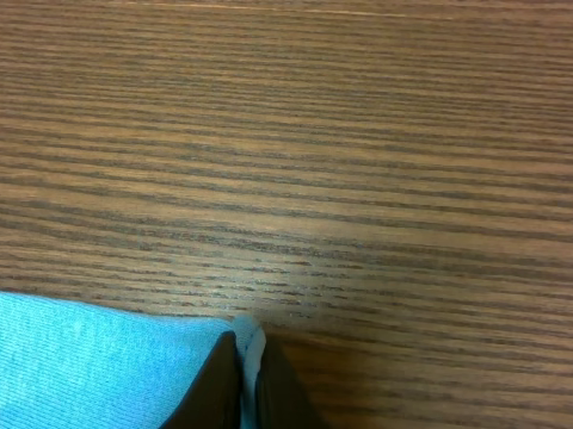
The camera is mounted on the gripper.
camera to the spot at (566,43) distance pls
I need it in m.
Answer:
0.140
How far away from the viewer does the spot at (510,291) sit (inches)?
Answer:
4.3
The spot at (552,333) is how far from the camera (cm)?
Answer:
10.7
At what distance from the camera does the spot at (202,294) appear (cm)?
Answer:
10.5
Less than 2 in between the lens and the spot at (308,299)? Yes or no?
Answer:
No.
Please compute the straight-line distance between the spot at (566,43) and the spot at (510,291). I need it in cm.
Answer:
9.1
